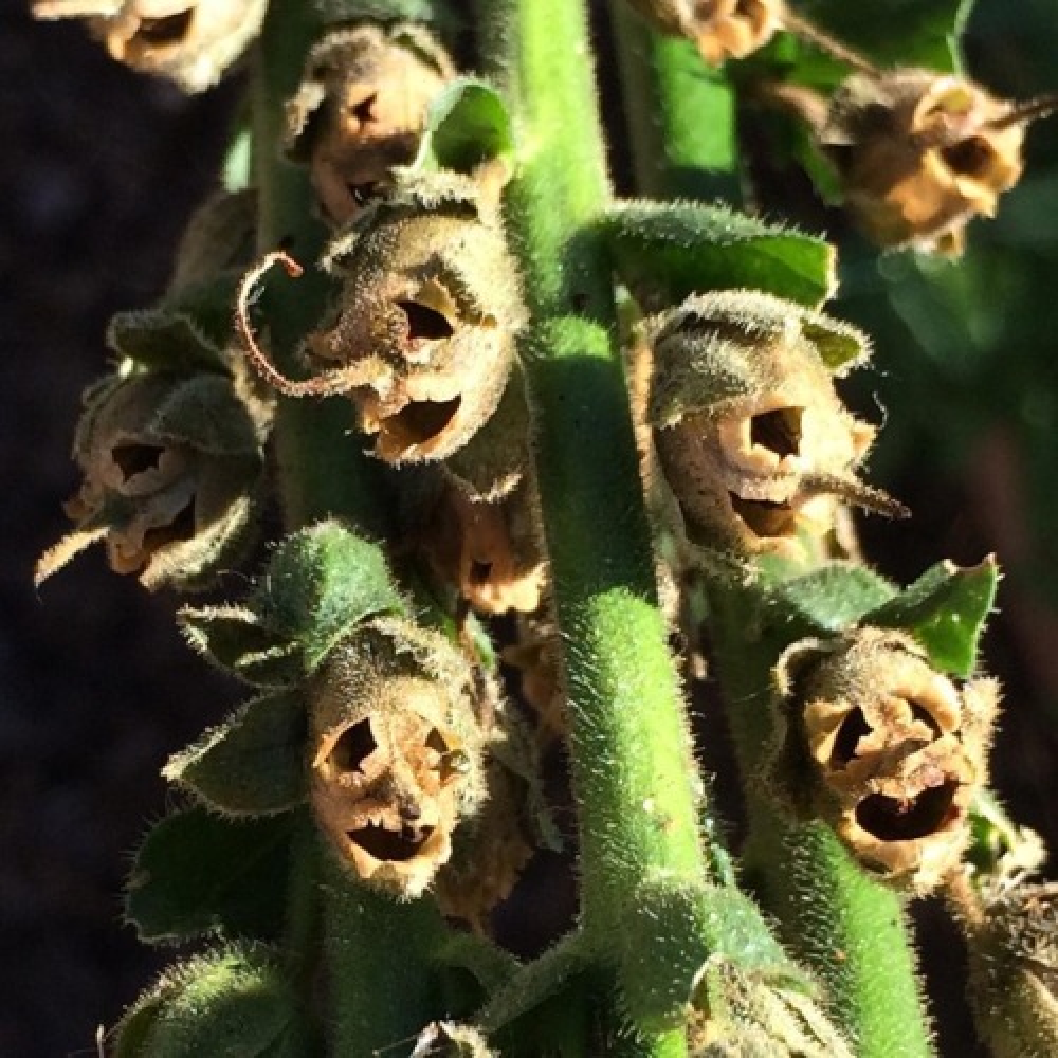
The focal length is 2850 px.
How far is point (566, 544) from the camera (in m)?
0.132
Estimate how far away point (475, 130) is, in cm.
13.7
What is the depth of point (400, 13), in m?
0.152
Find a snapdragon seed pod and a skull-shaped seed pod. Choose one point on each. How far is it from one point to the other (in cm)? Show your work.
Snapdragon seed pod: at (394, 754), depth ≈ 12.4 cm
Skull-shaped seed pod: at (422, 320), depth ≈ 12.8 cm
Difference across the image ≈ 1.9 cm
Depth difference = 12.8 - 12.4 = 0.4 cm
Total distance = sqrt(difference across the image^2 + depth difference^2) = sqrt(1.9^2 + 0.4^2) = 1.9 cm
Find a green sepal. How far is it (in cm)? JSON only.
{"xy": [712, 254], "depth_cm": 13.8}
